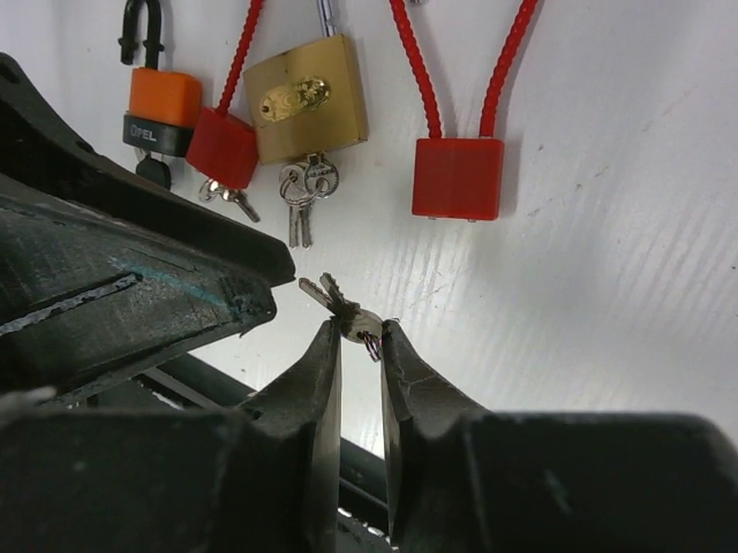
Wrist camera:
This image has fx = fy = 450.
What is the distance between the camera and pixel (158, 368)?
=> 32.5 centimeters
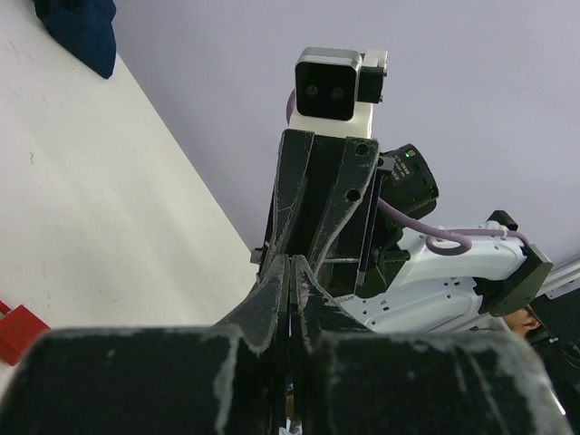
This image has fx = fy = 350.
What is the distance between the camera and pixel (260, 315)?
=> 8.6 centimeters
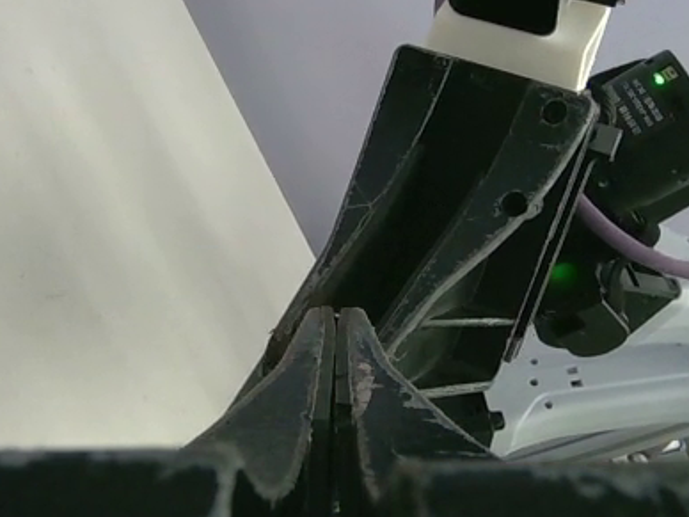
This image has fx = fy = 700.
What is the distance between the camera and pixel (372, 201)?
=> 21.1 centimeters
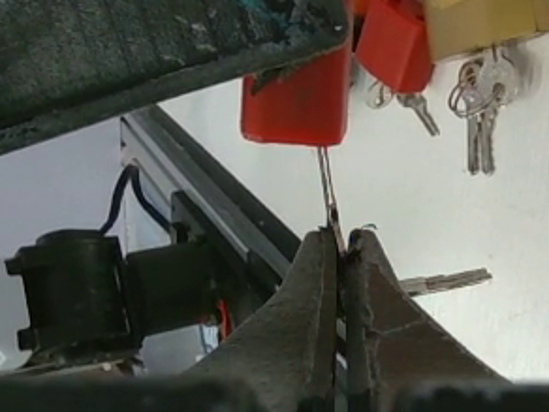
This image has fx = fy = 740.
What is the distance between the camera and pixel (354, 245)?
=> 13.1 centimeters
